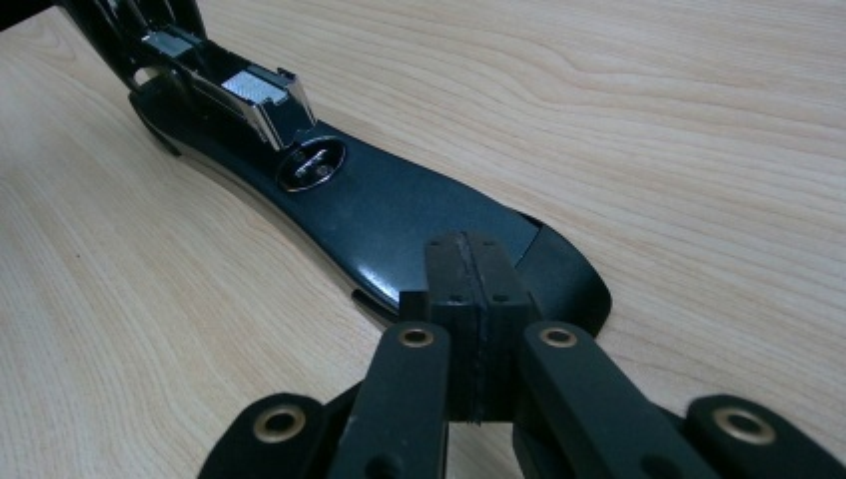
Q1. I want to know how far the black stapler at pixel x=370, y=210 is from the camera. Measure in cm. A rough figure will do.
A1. about 14 cm

